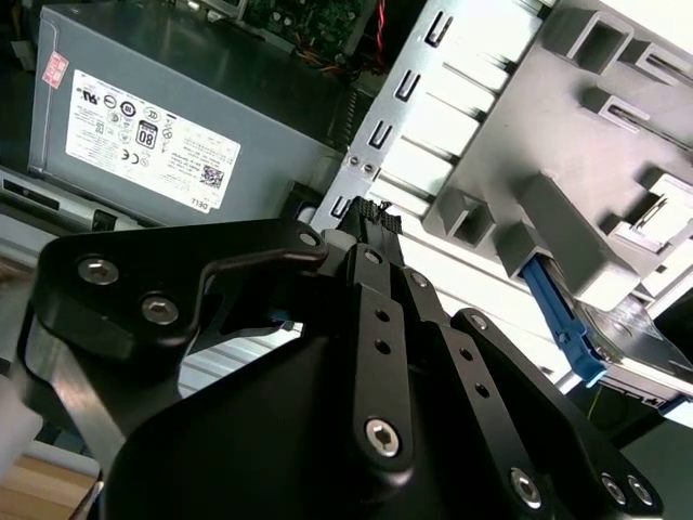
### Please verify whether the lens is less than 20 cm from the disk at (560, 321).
no

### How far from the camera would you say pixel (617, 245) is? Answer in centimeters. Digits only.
38.1

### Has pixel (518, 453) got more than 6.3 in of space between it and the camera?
no

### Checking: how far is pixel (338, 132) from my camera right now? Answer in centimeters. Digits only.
21.8

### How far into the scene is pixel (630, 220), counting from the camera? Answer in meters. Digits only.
0.367

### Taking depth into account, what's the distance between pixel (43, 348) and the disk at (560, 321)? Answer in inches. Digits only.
12.0

